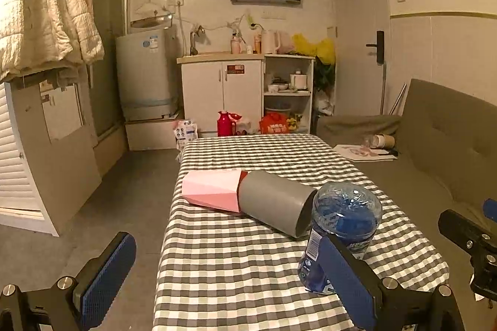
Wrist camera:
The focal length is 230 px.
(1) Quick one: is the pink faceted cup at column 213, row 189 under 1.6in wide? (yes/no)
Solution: No.
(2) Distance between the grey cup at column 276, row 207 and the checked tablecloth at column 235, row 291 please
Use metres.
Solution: 0.116
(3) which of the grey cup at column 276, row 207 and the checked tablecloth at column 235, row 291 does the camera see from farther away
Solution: grey cup
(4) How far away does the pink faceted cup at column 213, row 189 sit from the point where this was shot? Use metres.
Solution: 0.331
